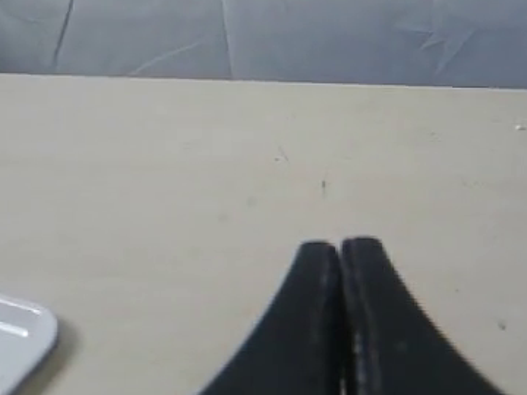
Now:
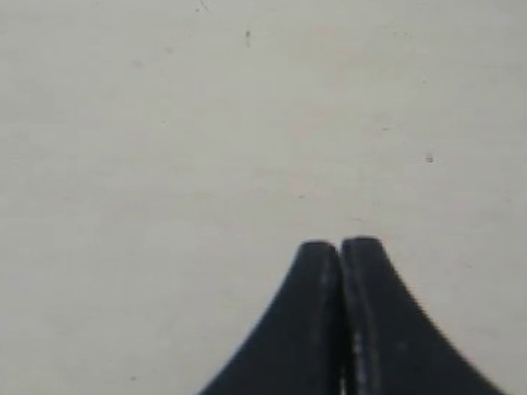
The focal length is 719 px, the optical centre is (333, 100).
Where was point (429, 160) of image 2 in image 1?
[501, 327]
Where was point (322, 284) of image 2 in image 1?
on the gripper
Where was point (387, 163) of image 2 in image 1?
[458, 330]
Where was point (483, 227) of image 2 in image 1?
out of view
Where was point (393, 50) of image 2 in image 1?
[463, 203]
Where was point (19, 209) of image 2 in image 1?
[112, 373]
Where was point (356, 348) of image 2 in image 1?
on the gripper
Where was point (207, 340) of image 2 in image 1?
out of view
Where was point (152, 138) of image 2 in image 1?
[234, 297]
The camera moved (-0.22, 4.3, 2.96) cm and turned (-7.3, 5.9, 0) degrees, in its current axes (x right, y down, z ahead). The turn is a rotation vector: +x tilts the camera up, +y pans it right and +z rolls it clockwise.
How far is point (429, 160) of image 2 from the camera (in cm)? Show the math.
Match in image 1: (501, 327)
Lens distortion: small
With the camera's turn undone = (501, 327) rotated by (7.3, -5.9, 0) degrees = (420, 226)
Parallax in y = 226 - 160 = 66 px
Pixels from centre = 226 - 100 = 126 px
Depth = (focal length · move down - pixels from centre · move ahead) / parallax = (719 · 4.3 - 126 · 2.96) / 66 = (3091.7 - 372.96) / 66 = 2718.74 / 66 = 41.2 cm
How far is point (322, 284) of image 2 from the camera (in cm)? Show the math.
Match in image 1: it moves with the camera, so can't triangulate
Depth by eye ≈ 9.9 cm
